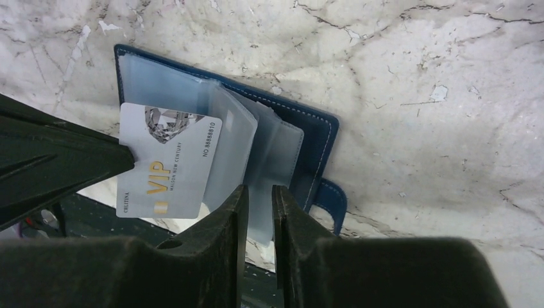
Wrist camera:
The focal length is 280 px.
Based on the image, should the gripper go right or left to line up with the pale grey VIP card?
left
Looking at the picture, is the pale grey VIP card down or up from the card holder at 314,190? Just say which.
up
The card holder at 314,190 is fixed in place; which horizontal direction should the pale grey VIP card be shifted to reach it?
right
